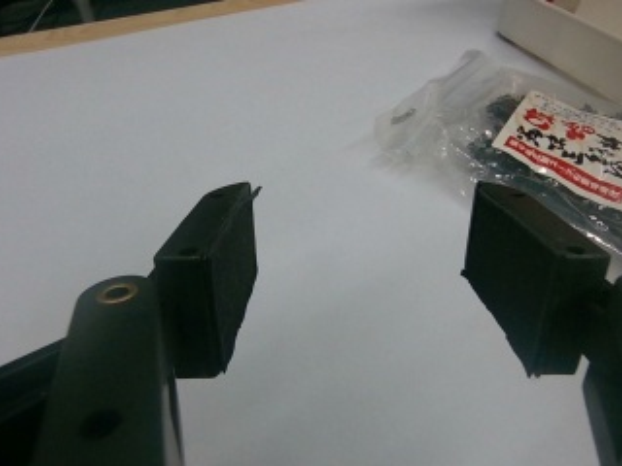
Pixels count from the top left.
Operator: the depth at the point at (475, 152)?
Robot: about 27.0 cm
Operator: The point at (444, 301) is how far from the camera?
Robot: about 21.8 cm
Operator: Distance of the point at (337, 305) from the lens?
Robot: about 21.4 cm
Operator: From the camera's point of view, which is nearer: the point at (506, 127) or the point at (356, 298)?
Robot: the point at (356, 298)
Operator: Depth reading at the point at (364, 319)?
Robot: about 20.9 cm
